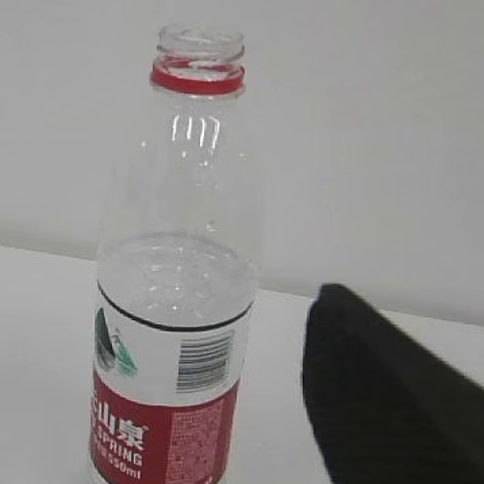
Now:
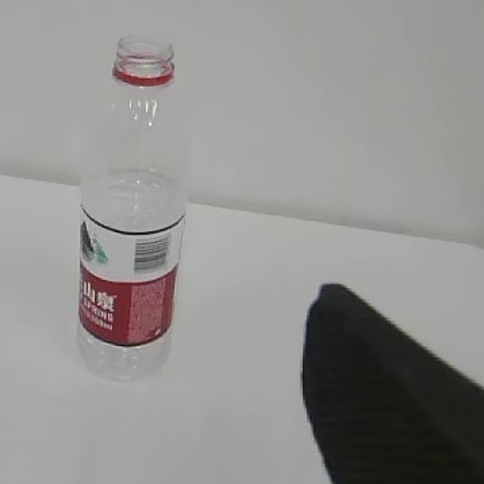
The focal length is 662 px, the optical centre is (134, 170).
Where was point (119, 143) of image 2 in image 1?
[157, 188]
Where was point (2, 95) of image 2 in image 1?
[5, 150]
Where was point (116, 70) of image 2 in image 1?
[156, 72]
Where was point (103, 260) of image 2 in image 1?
[129, 369]
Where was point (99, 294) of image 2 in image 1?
[121, 422]
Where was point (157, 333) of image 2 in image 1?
out of view
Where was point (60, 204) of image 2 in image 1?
[72, 288]
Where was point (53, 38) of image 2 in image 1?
[69, 79]
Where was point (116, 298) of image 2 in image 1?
[148, 429]
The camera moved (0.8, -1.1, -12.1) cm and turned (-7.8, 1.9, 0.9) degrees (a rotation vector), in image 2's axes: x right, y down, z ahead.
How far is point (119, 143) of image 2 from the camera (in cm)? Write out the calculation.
In image 1: (157, 188)
Lens distortion: small
Corrected for the turn = (157, 188) rotated by (7.8, -1.9, -0.9) degrees = (135, 97)
Disparity in y = 97 − 143 = -46 px
Pixels from centre = 97 − 170 = -73 px
Depth = (focal length × move down − pixels from centre × move ahead) / disparity = (662 × (-1.1) − (-73) × (-12.1)) / (-46) = (-728.2 − 883.3) / (-46) = -1611.5 / (-46) = 35.0 cm
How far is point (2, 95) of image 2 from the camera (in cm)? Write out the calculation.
In image 1: (5, 150)
Lens distortion: small
Corrected for the turn = (5, 150) rotated by (7.8, -1.9, -0.9) degrees = (-21, 61)
Disparity in y = 61 − 95 = -34 px
Pixels from centre = 61 − 170 = -109 px
Depth = (focal length × move down − pixels from centre × move ahead) / disparity = (662 × (-1.1) − (-109) × (-12.1)) / (-34) = (-728.2 − 1318.9) / (-34) = -2047.1 / (-34) = 60.2 cm
